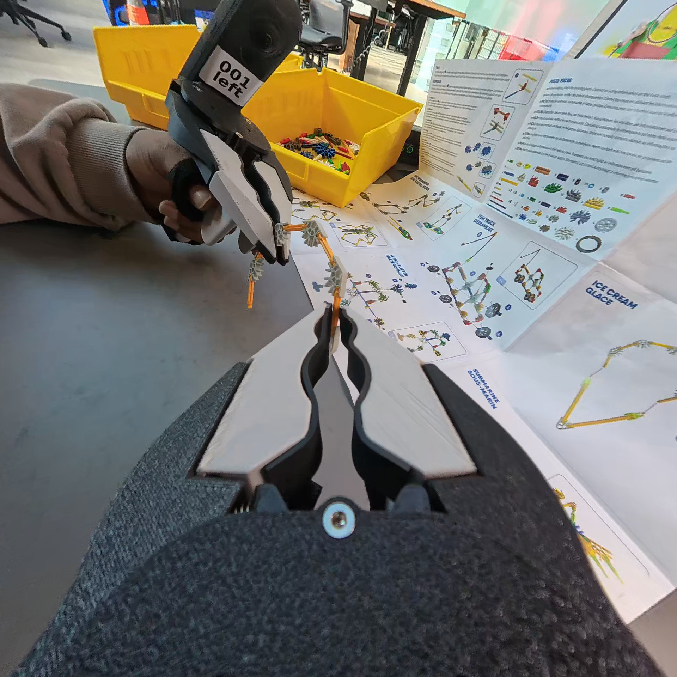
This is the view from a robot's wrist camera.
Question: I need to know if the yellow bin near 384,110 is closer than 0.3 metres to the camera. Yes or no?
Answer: no

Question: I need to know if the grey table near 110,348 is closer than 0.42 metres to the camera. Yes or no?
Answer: yes

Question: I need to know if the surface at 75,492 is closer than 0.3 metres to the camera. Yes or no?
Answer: yes

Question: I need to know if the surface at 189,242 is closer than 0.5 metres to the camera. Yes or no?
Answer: yes

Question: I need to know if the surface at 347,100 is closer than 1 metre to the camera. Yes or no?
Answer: yes

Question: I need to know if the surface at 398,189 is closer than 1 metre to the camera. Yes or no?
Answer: yes

